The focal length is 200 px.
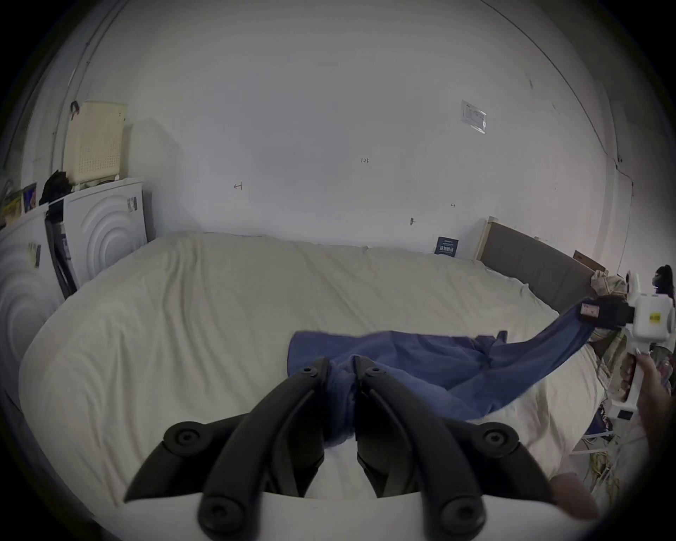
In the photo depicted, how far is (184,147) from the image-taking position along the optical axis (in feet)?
2.44

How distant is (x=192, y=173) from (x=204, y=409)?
1130 mm

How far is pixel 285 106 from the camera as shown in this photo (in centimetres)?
74.9

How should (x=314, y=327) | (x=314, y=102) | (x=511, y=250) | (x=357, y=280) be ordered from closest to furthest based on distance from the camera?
(x=314, y=327), (x=357, y=280), (x=314, y=102), (x=511, y=250)

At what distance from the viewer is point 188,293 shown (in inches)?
17.09

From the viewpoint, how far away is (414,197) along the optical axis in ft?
3.38

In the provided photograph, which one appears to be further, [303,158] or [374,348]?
[303,158]

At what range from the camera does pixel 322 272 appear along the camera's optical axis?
26.74 inches

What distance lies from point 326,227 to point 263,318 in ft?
2.36

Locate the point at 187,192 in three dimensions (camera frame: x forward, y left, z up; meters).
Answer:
(0.858, 0.842, 0.438)

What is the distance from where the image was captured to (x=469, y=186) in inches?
40.38

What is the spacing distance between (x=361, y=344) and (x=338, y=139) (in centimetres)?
93.6

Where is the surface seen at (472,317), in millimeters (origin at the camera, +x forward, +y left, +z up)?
(541, -429, -147)

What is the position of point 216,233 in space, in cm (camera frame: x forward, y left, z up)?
(89.9, 62.5, 19.5)

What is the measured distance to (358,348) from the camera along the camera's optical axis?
0.36m

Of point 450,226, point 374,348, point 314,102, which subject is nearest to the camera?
point 374,348

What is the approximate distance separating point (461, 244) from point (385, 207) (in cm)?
62.5

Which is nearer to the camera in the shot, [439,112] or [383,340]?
[383,340]

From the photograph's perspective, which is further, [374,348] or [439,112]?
[439,112]

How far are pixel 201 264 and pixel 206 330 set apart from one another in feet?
1.13

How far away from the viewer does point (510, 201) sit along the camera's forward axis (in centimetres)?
109.2

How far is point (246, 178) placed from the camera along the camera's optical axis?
2.904ft

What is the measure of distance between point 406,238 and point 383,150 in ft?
1.69
